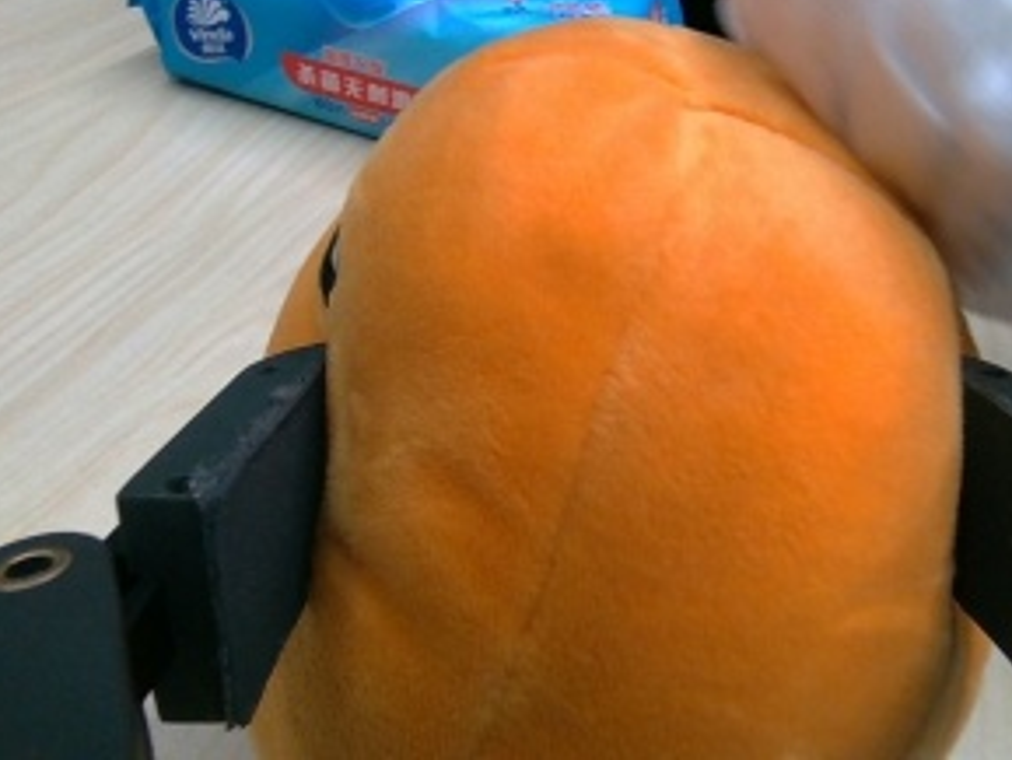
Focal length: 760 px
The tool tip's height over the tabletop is eight centimetres.
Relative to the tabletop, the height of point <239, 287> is zero centimetres.
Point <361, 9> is five centimetres above the tabletop.
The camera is sixteen centimetres above the tabletop.
